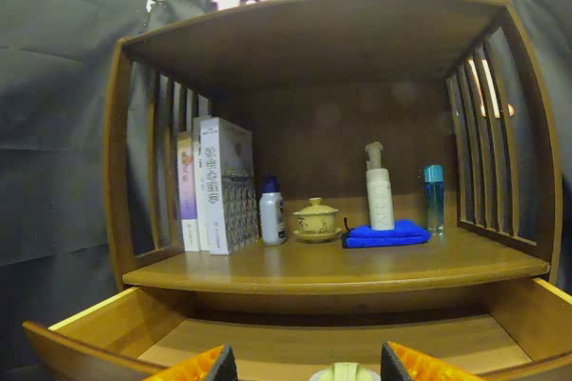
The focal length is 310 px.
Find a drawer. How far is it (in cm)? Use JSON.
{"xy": [514, 333], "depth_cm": 30.8}
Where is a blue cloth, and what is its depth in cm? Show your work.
Pixel: (408, 233)
Edge pixels: (347, 235), (427, 230)
Apparent span = √((427 - 347)² + (235 - 230)²) = 80 px
Real span ≈ 13.5 cm
Depth = focal length · real span / apparent span = 310 · 13.5 / 80 = 52.3 cm
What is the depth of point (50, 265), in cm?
68.9
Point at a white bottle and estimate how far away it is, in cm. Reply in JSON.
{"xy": [273, 226], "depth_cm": 56.1}
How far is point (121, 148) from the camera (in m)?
0.359
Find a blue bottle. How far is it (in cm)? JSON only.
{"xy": [434, 176], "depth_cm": 54.4}
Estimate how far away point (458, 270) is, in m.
0.315
